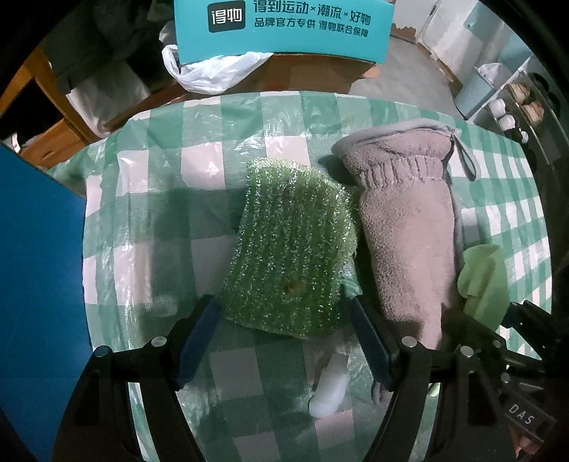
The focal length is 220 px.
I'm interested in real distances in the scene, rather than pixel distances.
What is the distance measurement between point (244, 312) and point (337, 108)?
160 mm

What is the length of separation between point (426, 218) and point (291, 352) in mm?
111

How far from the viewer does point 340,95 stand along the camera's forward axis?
14.5 centimetres

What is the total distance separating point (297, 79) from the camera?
318 millimetres

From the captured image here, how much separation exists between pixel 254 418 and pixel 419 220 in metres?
0.157

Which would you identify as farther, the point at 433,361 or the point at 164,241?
the point at 164,241

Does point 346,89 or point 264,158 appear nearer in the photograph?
point 264,158

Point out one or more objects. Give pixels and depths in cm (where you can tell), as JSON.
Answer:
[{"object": "white plastic bag", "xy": [210, 72], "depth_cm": 23.5}, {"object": "green-and-white checked plastic cloth", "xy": [199, 198], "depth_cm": 13.0}, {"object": "teal printed box", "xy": [284, 28]}, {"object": "unsorted green sponge", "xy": [292, 248], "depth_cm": 12.0}]

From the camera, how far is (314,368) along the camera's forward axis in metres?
0.124

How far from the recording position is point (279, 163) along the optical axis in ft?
0.431

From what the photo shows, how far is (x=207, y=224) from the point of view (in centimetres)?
12.9

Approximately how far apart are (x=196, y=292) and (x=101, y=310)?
0.251 ft

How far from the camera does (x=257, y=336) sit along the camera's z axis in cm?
12.3

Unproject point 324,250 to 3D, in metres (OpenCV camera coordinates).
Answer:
(0.023, 0.006, 0.118)

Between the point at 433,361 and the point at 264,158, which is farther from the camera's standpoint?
the point at 264,158

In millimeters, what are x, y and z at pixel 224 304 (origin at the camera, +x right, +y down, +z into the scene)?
(-33, 37, 116)

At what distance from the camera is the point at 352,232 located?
0.383 ft

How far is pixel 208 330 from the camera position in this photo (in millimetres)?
92
